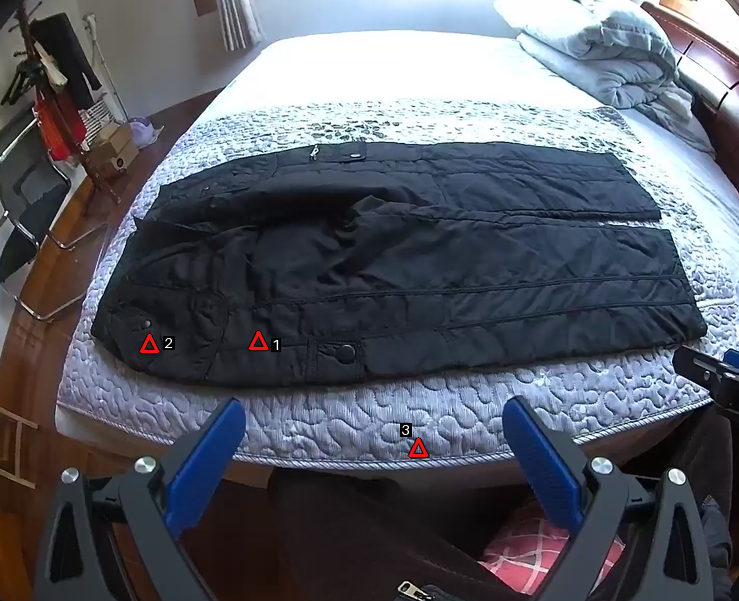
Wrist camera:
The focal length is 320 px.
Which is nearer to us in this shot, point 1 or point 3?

Point 3

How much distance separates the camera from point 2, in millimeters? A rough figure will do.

313 mm

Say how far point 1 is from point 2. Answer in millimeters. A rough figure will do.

152 mm

